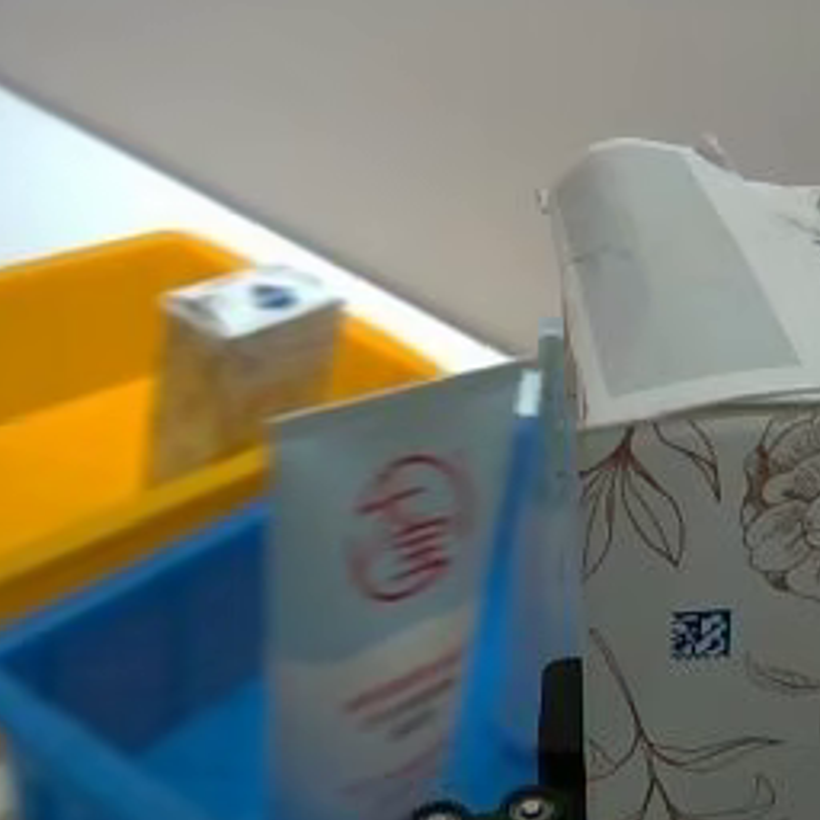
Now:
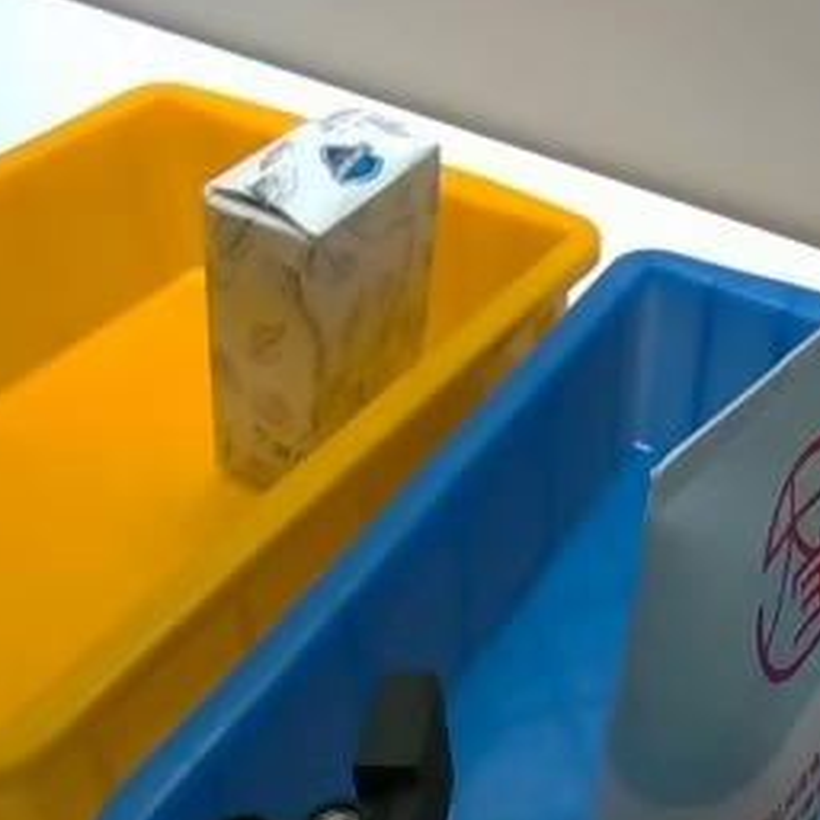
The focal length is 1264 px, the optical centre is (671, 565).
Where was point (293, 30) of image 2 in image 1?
[303, 215]
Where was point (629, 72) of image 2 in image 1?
[535, 285]
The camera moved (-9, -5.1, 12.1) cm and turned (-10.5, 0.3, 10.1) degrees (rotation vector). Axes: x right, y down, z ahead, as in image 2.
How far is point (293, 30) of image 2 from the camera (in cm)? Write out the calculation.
Same point in image 1: (303, 215)
Lens distortion: small
Without the rotation = (303, 215) rotated by (10.5, -0.3, -10.1) degrees = (190, 28)
Disparity in x = 190 - 293 = -103 px
Pixels from centre = 190 - 671 = -481 px
Depth = (focal length × move right - pixels from centre × move ahead) / disparity = (1264 × (-9) - (-481) × 12.1) / (-103) = (-11376 - (-5820.1)) / (-103) = -5555.9 / (-103) = 53.9 cm
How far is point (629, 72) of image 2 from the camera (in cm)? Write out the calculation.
Same point in image 1: (535, 285)
Lens distortion: small
Without the rotation = (535, 285) rotated by (10.5, -0.3, -10.1) degrees = (449, 61)
Disparity in x = 449 - 629 = -180 px
Pixels from centre = 449 - 671 = -222 px
Depth = (focal length × move right - pixels from centre × move ahead) / disparity = (1264 × (-9) - (-222) × 12.1) / (-180) = (-11376 - (-2686.2)) / (-180) = -8689.8 / (-180) = 48.3 cm
